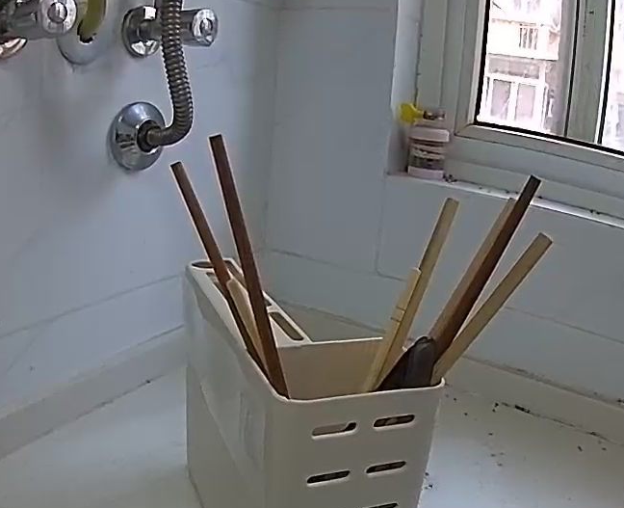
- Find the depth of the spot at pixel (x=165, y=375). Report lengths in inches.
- 23.3 in
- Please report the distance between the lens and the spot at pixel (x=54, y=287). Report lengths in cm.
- 47.0 cm
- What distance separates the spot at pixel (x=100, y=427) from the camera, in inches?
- 19.0 in
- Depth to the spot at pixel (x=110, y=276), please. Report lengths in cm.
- 52.5 cm
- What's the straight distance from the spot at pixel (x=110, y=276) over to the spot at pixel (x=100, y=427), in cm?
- 13.8 cm
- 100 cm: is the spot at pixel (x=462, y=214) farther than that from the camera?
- nope
